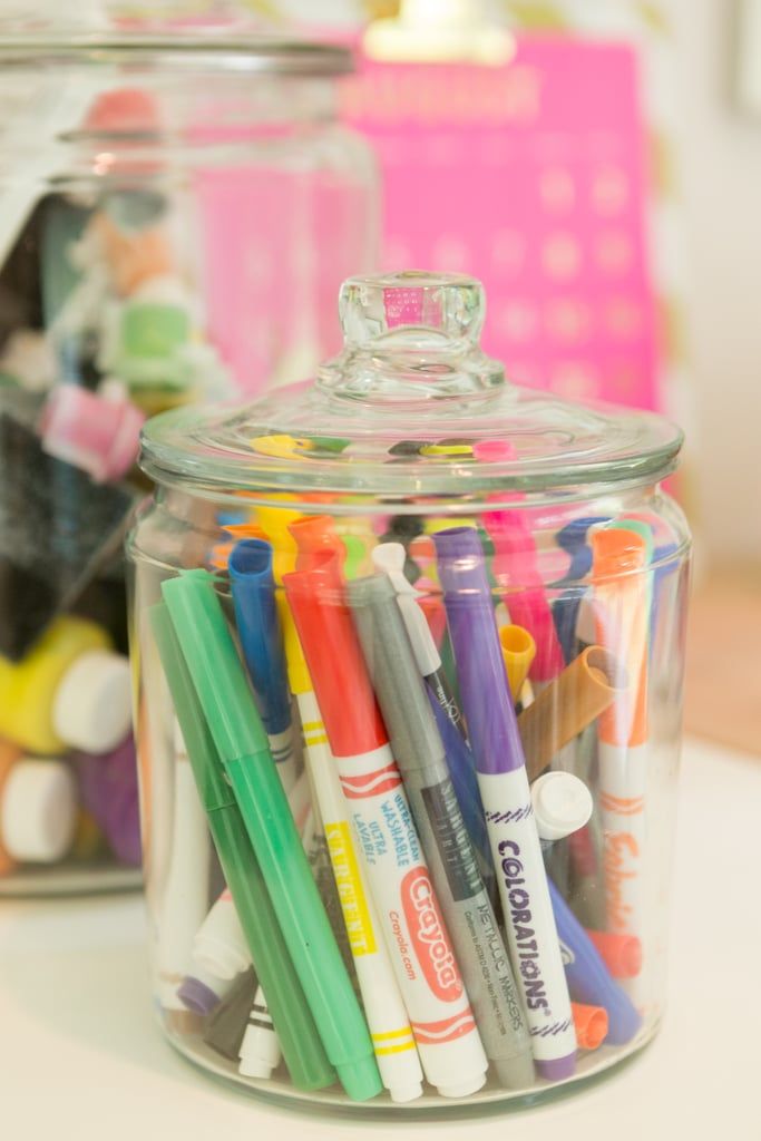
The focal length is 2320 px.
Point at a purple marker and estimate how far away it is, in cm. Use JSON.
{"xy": [507, 801], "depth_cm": 58.1}
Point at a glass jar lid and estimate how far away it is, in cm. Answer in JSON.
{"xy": [411, 417], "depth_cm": 60.9}
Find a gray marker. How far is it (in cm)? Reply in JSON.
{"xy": [442, 829], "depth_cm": 58.0}
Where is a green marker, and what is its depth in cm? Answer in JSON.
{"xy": [272, 830], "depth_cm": 58.9}
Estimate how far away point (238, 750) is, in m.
0.589
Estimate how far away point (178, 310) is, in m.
0.748
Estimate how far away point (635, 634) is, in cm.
61.2
